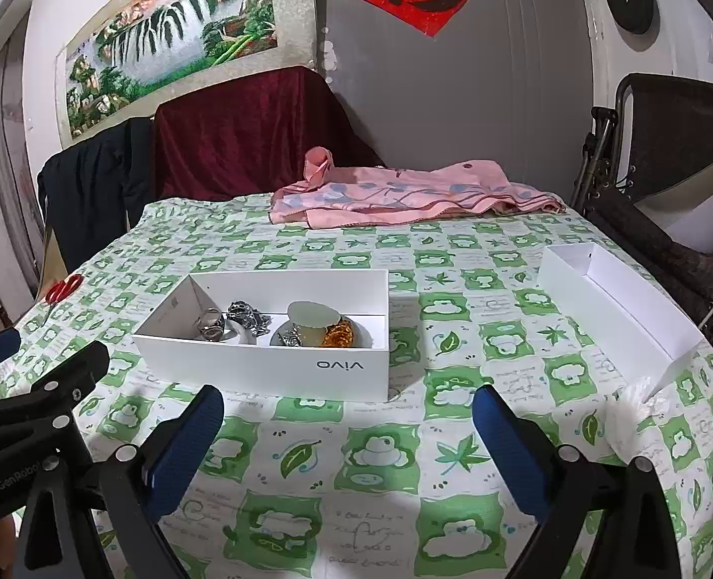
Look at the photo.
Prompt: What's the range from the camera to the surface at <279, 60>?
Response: about 61.9 cm

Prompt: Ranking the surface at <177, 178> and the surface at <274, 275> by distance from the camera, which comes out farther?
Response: the surface at <177, 178>

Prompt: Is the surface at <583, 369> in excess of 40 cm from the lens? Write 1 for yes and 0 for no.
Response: 0

